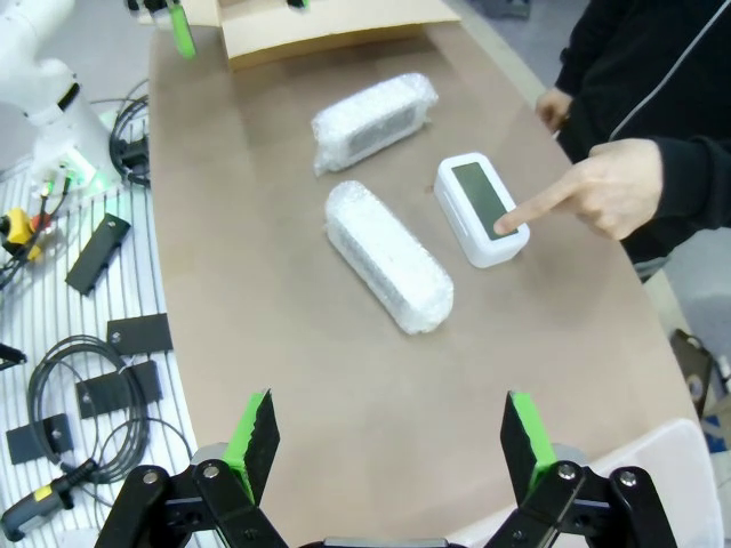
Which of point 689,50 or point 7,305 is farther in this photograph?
point 7,305

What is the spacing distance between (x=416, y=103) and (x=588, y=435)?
0.459m

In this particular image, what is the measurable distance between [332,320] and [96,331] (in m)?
0.422

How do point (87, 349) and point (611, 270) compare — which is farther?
point (87, 349)

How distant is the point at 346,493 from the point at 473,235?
311 millimetres

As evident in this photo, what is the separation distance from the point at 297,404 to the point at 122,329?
347mm

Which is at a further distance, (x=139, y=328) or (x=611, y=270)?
(x=139, y=328)

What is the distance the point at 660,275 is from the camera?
1574mm

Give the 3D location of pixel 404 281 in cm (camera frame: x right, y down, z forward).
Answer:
(3.7, -0.2, 39.2)

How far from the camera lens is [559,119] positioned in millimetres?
702

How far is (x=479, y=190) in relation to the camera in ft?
1.566

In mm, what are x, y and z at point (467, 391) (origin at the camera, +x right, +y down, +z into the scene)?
(110, 117, 431)

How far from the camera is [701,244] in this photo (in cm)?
165.1

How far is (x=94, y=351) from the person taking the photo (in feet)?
1.756

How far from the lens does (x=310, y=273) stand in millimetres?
476

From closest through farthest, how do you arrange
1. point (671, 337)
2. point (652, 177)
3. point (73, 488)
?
point (652, 177) < point (73, 488) < point (671, 337)

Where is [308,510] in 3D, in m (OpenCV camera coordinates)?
(-0.058, 0.232, 0.377)

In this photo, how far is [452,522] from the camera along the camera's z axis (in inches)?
14.81

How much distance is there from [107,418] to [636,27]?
98.1cm

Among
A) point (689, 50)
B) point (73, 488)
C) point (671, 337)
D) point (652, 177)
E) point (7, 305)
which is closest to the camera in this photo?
point (652, 177)

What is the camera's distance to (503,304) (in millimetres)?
471

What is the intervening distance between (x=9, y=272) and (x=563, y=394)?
0.936 m

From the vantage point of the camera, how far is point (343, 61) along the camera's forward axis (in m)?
0.625
